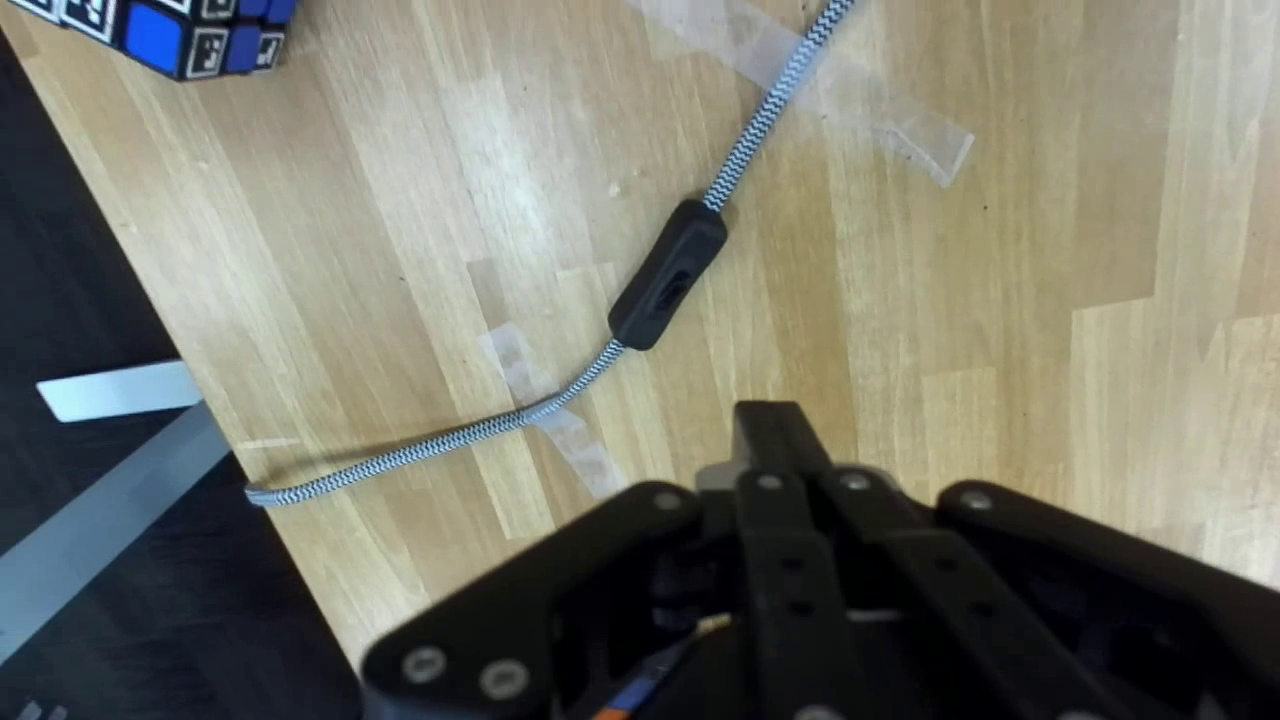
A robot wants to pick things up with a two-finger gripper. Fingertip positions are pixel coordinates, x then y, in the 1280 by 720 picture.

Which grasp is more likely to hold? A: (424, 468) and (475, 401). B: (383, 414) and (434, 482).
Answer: B

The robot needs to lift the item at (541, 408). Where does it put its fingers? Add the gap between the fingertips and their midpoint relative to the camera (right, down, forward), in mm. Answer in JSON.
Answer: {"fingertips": [[412, 414], [450, 467]], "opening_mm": 30, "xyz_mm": [-91, 34, 321]}

